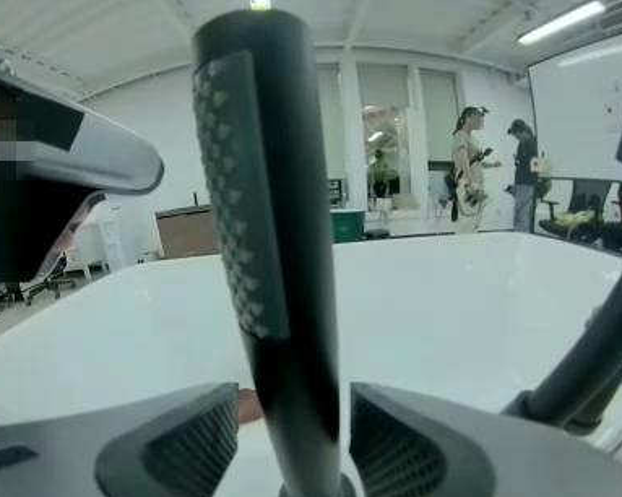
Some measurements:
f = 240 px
(1) I'd like the distance from the camera to pixel 424,343.
Solution: 2.5 ft.
(2) For this photo, is pixel 163,77 or pixel 489,346 closer to the camera?
Solution: Pixel 489,346.
(3) Could you estimate how far pixel 434,138 is from the camera?
Solution: 10.5 ft.
